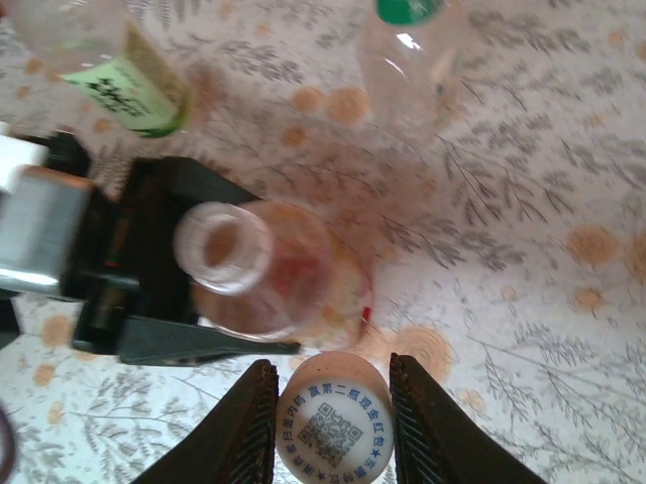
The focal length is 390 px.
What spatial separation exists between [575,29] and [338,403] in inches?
14.47

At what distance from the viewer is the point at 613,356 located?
247 mm

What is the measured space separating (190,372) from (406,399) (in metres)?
0.28

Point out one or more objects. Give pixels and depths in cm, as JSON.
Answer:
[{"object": "white cap", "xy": [333, 429], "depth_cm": 9.1}]

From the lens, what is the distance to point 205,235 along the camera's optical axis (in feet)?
0.41

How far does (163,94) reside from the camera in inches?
12.27

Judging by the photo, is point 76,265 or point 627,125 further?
point 627,125

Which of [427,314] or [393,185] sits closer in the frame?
[427,314]

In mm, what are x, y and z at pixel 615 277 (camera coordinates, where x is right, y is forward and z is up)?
(194, 259, -21)

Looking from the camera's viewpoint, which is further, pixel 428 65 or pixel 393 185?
pixel 393 185

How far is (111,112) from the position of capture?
313 millimetres

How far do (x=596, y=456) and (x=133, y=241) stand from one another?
29.0cm

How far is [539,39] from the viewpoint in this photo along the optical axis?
12.61 inches

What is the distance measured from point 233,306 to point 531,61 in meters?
0.31

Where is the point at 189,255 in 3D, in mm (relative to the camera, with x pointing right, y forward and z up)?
(-43, 126, -3)

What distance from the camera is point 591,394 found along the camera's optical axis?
244 millimetres

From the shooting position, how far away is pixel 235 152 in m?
0.36

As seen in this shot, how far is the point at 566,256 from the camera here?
27.0 centimetres
